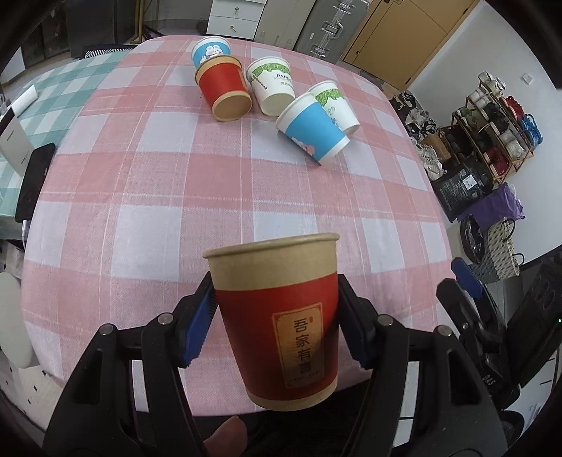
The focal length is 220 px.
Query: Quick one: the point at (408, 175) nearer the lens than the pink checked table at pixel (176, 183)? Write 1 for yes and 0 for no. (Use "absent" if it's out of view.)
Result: 0
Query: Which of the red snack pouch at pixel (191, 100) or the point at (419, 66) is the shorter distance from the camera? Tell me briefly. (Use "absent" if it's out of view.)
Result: absent
